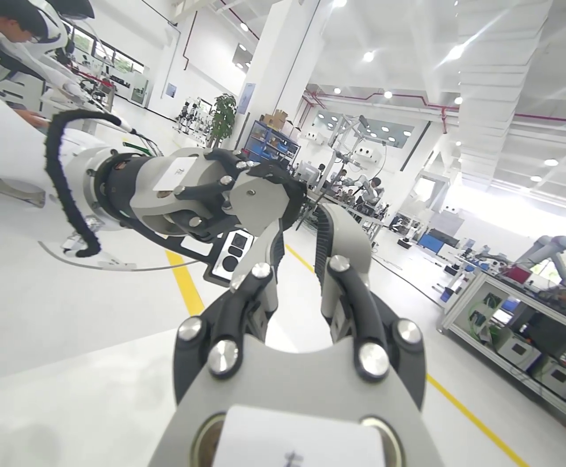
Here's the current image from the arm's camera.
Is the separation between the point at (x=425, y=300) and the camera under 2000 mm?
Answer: No
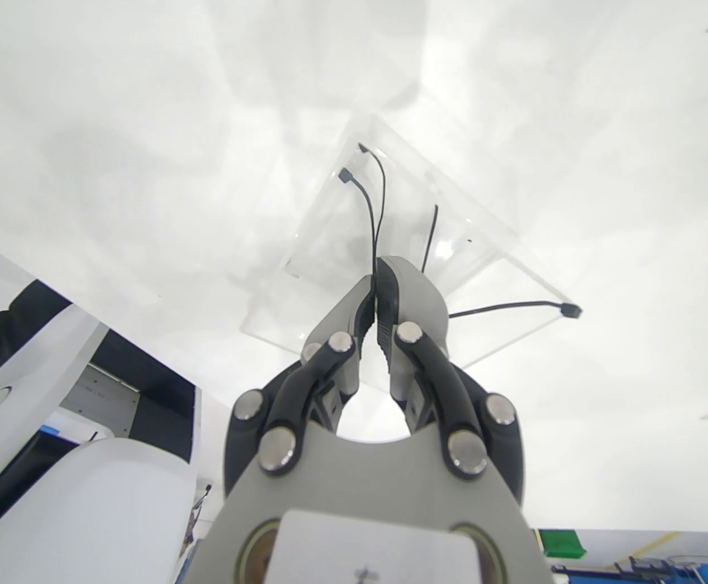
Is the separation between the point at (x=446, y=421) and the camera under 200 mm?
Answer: Yes
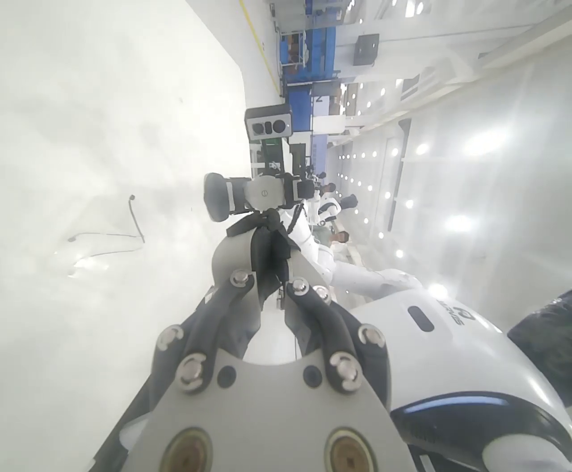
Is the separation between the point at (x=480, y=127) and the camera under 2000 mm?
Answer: No
